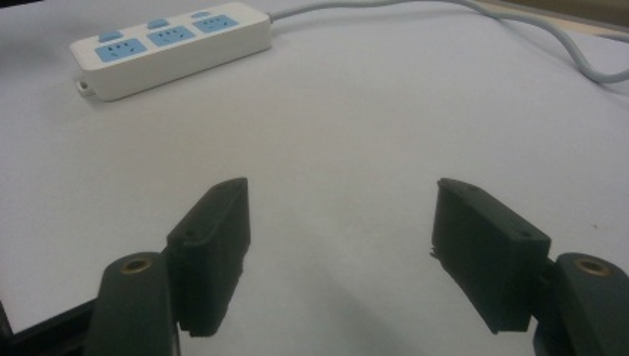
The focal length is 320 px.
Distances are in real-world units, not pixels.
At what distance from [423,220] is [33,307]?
0.636 ft

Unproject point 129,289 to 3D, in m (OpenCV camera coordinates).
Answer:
(-0.033, 0.020, 0.058)

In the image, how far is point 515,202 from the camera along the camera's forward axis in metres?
0.183

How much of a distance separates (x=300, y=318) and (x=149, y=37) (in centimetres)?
26.3

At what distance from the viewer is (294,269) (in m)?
0.157

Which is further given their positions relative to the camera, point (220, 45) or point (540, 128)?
point (220, 45)

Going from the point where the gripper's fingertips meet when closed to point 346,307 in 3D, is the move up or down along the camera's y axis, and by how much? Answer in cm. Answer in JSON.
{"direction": "down", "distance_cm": 5.0}

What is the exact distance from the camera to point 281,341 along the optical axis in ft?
0.443

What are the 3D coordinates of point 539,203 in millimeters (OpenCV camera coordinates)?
(128, 14, 181)

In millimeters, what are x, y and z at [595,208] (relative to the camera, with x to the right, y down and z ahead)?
(158, 17, 179)

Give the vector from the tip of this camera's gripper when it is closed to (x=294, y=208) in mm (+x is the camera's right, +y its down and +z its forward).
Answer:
(-20, 8, 70)

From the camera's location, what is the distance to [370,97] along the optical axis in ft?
0.842

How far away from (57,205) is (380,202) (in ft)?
0.618

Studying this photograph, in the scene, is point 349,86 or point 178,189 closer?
point 178,189

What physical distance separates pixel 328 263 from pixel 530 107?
0.666 ft

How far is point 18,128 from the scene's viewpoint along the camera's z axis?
0.238 m

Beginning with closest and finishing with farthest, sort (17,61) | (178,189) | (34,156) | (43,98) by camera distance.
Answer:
1. (178,189)
2. (34,156)
3. (43,98)
4. (17,61)

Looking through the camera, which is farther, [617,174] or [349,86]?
[349,86]

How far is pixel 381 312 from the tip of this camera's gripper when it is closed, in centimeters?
6.3

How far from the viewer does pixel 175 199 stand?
188 millimetres

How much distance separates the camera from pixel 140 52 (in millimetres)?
255

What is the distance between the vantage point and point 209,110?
0.248 metres

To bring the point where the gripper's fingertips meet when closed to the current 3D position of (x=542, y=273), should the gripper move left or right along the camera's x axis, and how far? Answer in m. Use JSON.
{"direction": "right", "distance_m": 0.041}

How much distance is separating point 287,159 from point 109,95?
6.34 inches

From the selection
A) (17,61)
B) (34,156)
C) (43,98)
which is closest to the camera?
(34,156)

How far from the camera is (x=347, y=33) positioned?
0.339m

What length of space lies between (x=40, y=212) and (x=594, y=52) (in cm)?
45.9
